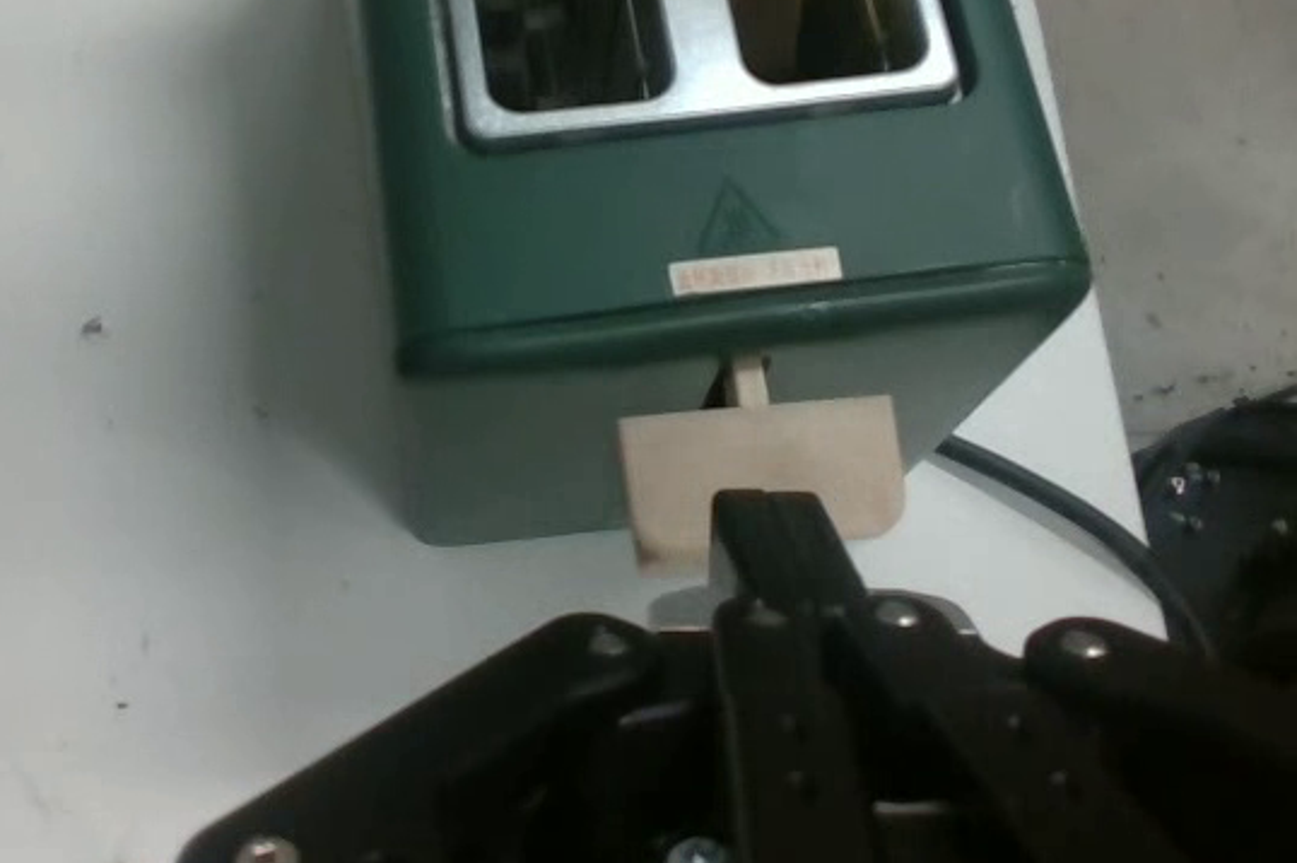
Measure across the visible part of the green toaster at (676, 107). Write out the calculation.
Real size ≈ 12.4 cm
Edge pixels: (377, 139), (1029, 71)
Size in pixels = √((1029 - 377)² + (139 - 71)²) = 656 px
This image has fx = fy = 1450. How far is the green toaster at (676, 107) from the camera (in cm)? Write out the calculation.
Distance from the camera = focal length × real size / size in pixels = 1450 × 12.4 / 656 = 27.4 cm
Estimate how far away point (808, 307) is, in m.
0.26
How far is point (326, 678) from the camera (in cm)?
39.1
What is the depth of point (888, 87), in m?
0.28
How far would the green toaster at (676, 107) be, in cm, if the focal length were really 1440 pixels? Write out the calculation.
Distance from the camera = focal length × real size / size in pixels = 1440 × 12.4 / 656 = 27.2 cm
